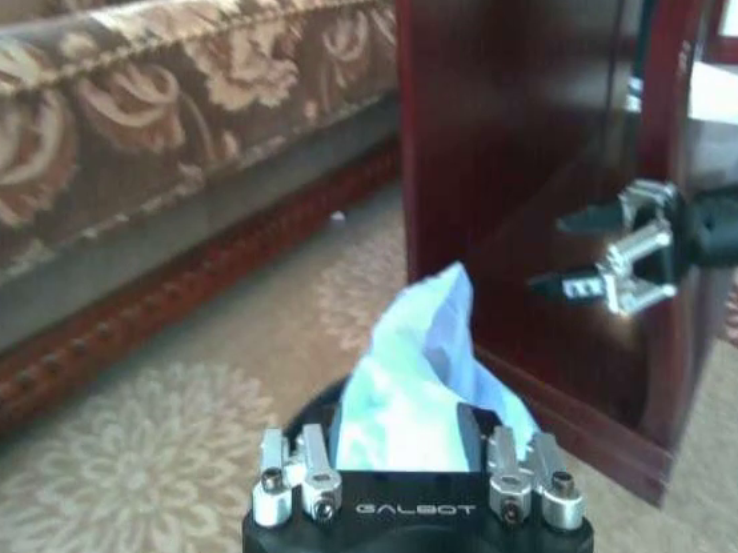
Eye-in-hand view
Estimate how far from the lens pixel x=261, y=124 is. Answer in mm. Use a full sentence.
In this image, the depth of pixel x=261, y=124 is roughly 799 mm.
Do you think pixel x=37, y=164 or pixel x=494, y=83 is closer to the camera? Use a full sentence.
The nearer to the camera, of pixel x=37, y=164 and pixel x=494, y=83, is pixel x=37, y=164.
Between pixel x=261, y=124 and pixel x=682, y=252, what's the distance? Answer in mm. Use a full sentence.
Measured in 3D, the distance from pixel x=261, y=124 to pixel x=682, y=252 is 665 mm.
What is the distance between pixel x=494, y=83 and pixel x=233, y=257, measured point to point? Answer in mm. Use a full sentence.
A string stretched from pixel x=494, y=83 to pixel x=233, y=257 would measure 579 mm.
